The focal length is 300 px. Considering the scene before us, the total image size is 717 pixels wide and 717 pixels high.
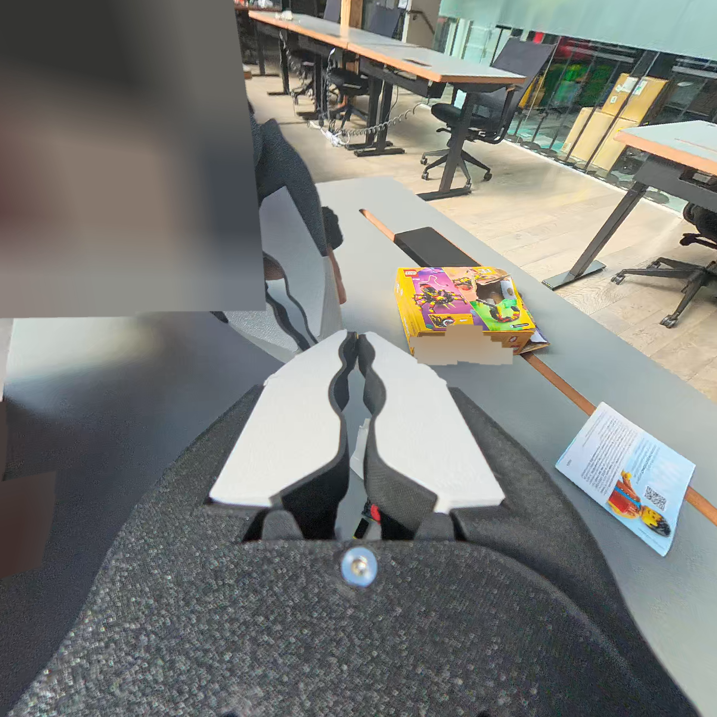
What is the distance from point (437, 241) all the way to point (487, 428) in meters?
0.595

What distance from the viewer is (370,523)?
27.3 cm

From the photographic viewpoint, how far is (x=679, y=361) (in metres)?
1.458

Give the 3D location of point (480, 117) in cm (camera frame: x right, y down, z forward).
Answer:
(96.7, -190.3, 237.8)

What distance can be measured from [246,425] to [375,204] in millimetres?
718

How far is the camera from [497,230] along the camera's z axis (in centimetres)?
219.4

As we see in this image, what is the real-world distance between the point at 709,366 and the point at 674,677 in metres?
1.918

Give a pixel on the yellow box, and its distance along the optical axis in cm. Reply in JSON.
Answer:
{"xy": [461, 310], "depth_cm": 40.3}

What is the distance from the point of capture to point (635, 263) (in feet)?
6.741

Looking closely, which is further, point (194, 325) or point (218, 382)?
point (194, 325)

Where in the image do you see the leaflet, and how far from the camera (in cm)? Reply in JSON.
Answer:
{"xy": [628, 477], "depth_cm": 31.6}

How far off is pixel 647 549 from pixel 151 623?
40.0 centimetres

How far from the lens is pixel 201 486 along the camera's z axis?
2.56 inches

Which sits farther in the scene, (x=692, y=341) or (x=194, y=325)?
(x=692, y=341)

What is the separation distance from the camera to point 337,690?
0.038m

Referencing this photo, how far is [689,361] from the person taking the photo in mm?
1463

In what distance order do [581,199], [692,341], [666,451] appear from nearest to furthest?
1. [666,451]
2. [692,341]
3. [581,199]

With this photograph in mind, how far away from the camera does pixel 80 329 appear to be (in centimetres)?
38.7

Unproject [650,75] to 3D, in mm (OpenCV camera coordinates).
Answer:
(2508, -2434, 2585)
